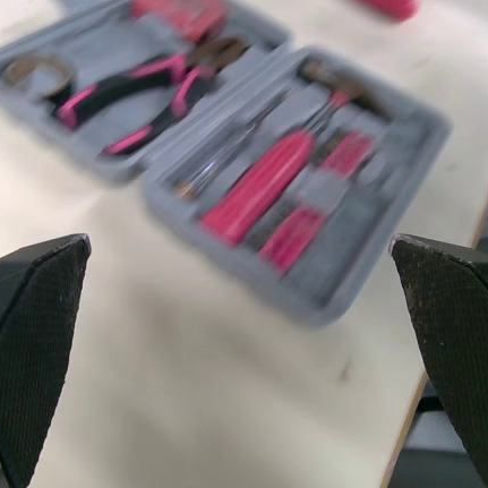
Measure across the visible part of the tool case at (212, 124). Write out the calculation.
Real size ≈ 24.7 cm
Edge pixels: (48, 26), (392, 231)
Apparent size = √((392 - 48)² + (231 - 26)²) = 400 px
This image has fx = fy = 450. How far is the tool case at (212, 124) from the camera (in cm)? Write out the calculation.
Distance from the camera = focal length × real size / apparent size = 450 × 24.7 / 400 = 27.8 cm
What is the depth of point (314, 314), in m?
0.204
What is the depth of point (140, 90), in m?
0.279
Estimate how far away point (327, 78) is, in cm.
31.5
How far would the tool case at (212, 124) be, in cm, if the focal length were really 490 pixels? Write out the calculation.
Distance from the camera = focal length × real size / apparent size = 490 × 24.7 / 400 = 30.3 cm
